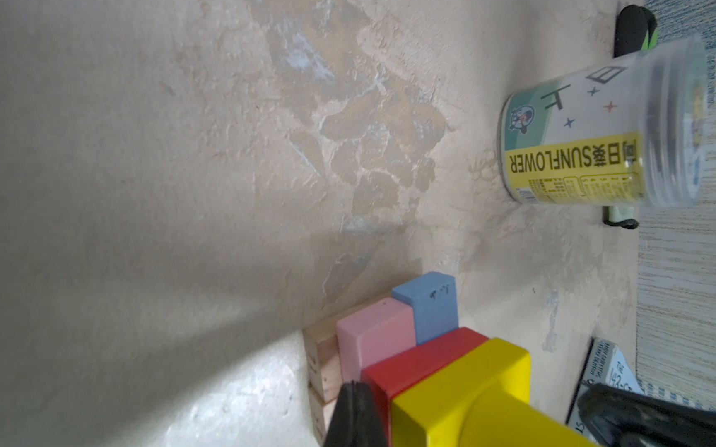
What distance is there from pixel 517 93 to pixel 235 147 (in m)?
0.197

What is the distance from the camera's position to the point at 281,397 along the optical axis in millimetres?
118

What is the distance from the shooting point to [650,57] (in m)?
0.140

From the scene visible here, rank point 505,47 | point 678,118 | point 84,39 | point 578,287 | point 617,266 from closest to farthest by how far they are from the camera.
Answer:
point 84,39 < point 678,118 < point 505,47 < point 578,287 < point 617,266

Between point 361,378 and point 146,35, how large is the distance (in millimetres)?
128

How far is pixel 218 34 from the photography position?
0.095 meters

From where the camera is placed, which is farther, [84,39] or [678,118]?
[678,118]

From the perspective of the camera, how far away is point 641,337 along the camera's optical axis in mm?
501

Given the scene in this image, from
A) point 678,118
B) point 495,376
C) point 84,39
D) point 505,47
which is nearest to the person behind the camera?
point 84,39

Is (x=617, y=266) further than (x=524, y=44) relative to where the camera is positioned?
Yes

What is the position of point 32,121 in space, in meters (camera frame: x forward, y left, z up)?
(0.073, 0.087, 0.026)

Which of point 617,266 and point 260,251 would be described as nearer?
point 260,251

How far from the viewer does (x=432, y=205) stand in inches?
6.42

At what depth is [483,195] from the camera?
191mm

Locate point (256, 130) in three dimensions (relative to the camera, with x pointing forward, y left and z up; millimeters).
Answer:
(105, 39, 33)

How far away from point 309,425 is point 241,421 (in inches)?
1.23

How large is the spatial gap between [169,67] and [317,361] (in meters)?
0.111

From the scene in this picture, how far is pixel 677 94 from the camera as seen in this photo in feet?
0.418

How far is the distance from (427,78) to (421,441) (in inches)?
6.08

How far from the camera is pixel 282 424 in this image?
119mm

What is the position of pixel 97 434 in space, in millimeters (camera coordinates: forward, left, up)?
(85, 79, -60)

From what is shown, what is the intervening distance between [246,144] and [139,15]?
4.5 centimetres

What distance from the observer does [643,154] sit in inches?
5.48
